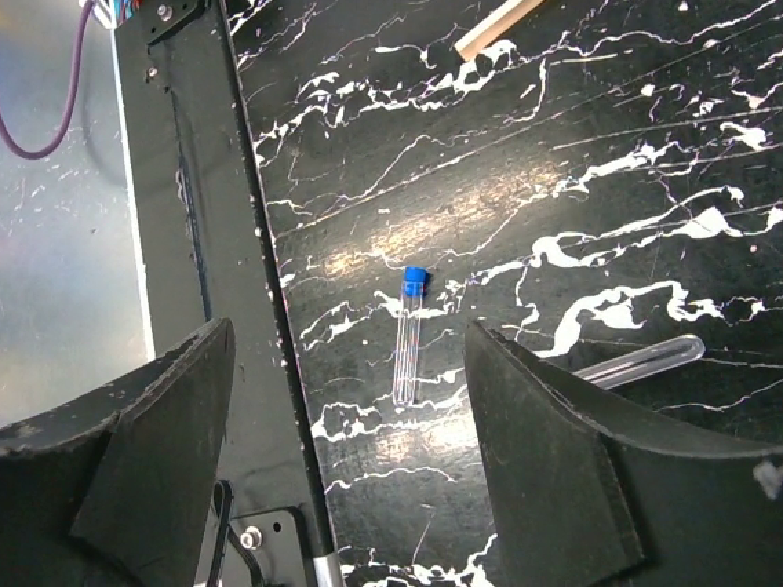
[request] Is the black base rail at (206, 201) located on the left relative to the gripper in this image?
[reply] yes
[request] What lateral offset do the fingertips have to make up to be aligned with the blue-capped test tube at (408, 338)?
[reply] It comes to 1.4 inches right.
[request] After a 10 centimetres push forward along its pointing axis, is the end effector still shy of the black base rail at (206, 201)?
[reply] yes
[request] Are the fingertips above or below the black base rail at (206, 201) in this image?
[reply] The fingertips appear below the black base rail at (206, 201) in the image.
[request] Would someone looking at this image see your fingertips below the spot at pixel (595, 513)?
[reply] No.
